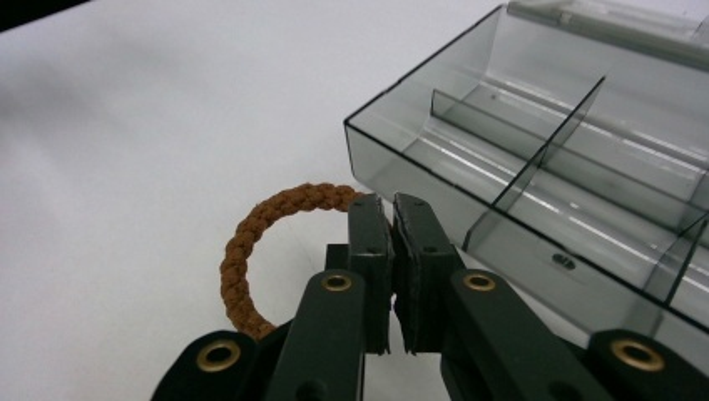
The camera is separated from the point at (22, 35) by 12.7 inches.
The camera is separated from the point at (552, 314) by 5.2 inches.
The camera is separated from the point at (566, 49) by 7.2 inches.
The camera is separated from the point at (534, 29) by 7.4 inches.
